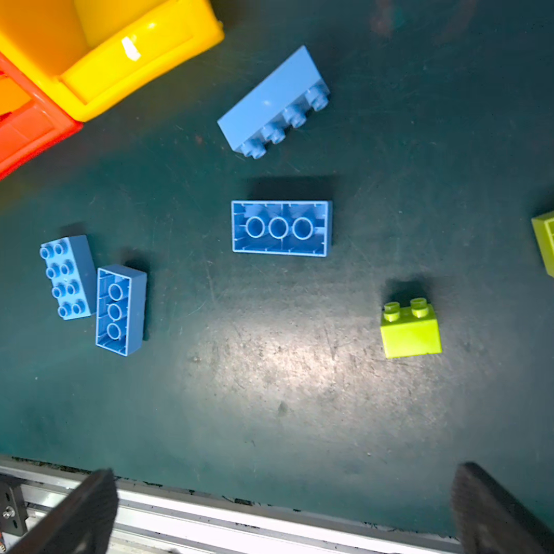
Taking error as where the robot ended minus where it should be, in image x increasing rightward: if it should be at the light blue lego at 292,92 but ended at the blue brick at 122,282, is the error positive or negative?
A. negative
B. positive
=> A
Which direction, right or left as seen in the image, should the blue brick at 122,282 be nudged to get it farther from the light blue lego at 292,92?
A. left
B. right
=> A
